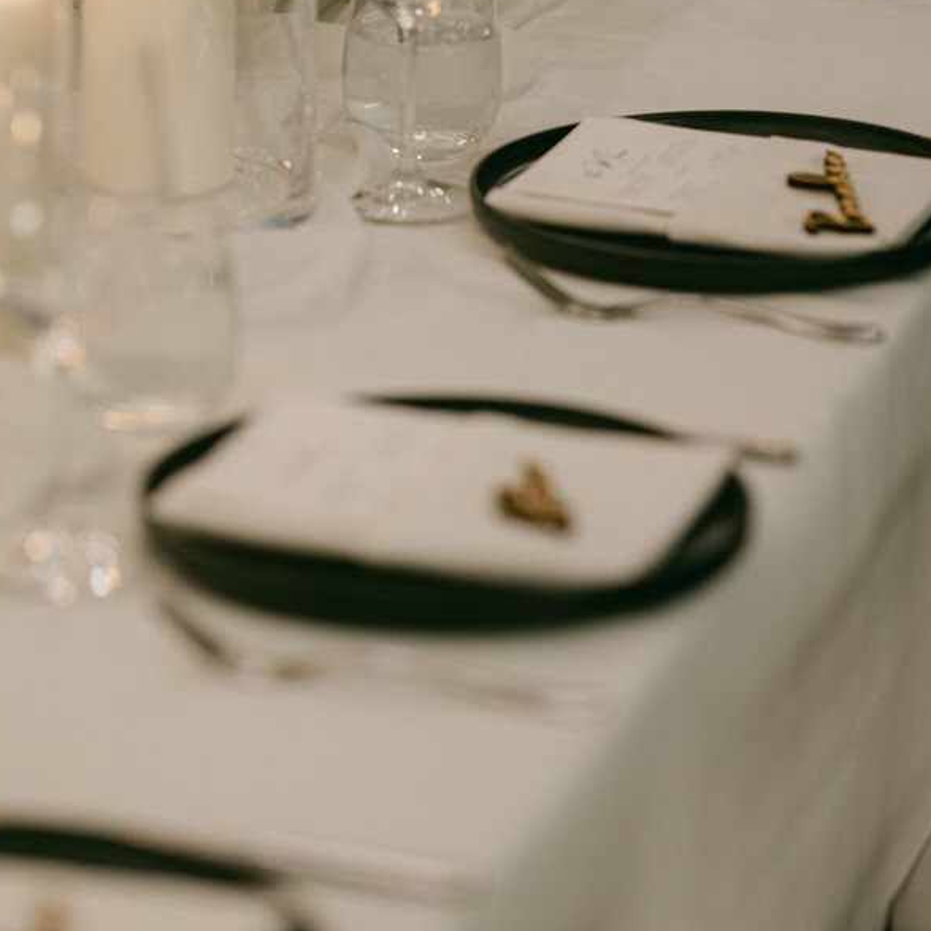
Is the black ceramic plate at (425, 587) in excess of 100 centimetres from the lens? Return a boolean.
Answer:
True
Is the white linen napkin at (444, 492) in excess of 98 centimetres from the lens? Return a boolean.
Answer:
True
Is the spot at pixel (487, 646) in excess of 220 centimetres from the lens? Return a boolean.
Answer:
False
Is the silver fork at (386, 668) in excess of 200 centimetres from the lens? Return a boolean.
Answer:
False
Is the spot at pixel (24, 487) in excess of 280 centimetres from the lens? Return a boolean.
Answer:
False
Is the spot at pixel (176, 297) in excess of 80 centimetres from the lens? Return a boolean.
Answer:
True
